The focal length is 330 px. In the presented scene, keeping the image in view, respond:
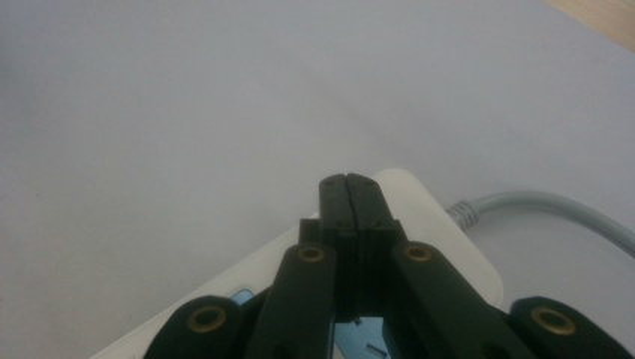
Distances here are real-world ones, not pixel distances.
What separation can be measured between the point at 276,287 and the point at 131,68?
0.202 metres

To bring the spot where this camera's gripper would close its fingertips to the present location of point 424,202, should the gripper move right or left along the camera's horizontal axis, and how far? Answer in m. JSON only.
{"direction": "right", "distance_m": 0.038}

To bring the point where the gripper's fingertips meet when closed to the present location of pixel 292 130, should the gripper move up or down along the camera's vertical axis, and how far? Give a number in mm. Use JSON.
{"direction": "up", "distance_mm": 35}

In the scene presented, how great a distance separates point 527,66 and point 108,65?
0.892 ft

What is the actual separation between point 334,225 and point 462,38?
0.200 m

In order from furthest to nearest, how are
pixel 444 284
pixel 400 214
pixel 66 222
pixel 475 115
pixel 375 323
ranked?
pixel 475 115
pixel 66 222
pixel 400 214
pixel 375 323
pixel 444 284

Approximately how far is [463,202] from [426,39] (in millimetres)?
125

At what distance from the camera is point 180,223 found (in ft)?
0.542

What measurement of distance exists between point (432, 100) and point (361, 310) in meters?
0.155

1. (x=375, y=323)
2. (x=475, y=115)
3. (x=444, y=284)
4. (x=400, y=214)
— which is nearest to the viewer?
(x=444, y=284)

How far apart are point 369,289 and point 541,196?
0.138 m

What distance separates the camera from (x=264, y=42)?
0.216 metres

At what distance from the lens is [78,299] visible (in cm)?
14.9

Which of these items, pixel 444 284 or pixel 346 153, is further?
pixel 346 153

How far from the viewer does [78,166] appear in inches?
6.95

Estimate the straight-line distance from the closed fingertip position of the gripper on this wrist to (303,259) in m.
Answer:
0.043

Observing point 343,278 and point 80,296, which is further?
point 80,296

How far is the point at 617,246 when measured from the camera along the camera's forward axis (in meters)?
0.165

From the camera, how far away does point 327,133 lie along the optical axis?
189 millimetres

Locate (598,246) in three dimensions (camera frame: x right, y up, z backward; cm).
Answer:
(14.4, -3.4, -16.5)

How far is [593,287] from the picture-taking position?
0.157 m

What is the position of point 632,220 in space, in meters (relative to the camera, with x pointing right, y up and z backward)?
(0.167, -0.022, -0.172)

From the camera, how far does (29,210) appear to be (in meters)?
0.166

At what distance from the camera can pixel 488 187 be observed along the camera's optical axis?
0.178 metres

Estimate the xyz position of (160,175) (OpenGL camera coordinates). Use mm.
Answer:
(-84, 2, -176)

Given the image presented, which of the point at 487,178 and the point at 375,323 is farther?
the point at 487,178

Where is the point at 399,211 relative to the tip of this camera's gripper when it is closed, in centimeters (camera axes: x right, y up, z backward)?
(2.6, -0.7, -2.7)
